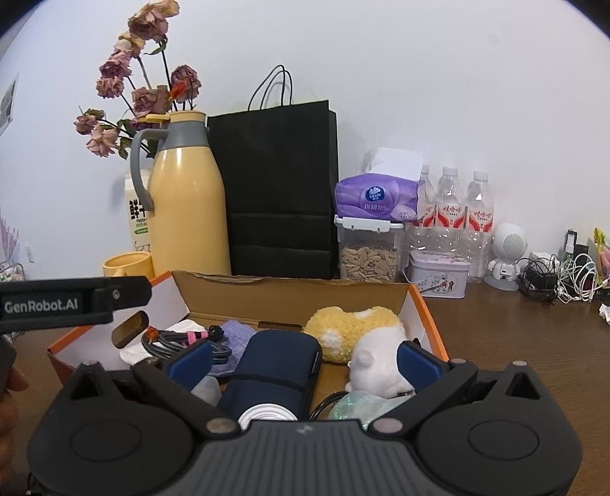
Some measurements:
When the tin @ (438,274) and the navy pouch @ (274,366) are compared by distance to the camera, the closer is the navy pouch.
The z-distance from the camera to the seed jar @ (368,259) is 46 cm.
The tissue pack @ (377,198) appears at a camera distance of 42 cm.
